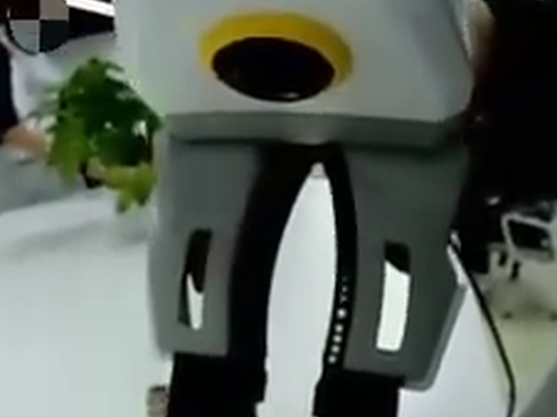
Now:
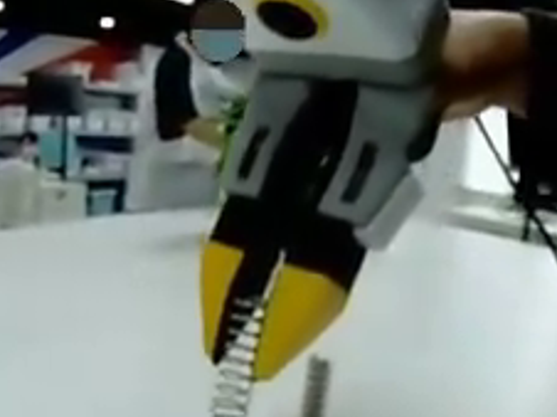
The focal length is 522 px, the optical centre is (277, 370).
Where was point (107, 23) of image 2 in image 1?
out of view
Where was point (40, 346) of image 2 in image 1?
out of view
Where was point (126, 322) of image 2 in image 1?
out of view
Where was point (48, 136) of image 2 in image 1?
out of view
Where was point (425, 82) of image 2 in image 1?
moved
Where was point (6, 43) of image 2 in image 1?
out of view
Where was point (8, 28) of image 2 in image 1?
out of view
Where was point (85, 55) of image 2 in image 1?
out of view
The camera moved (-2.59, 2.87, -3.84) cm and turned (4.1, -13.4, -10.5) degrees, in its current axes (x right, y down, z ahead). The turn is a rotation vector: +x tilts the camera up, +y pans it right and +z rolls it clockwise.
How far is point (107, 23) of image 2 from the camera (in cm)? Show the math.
Same point in image 1: out of view, so can't triangulate
Depth ≈ 423.7 cm
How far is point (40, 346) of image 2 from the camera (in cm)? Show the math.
Same point in image 1: out of view, so can't triangulate
Depth ≈ 43.1 cm
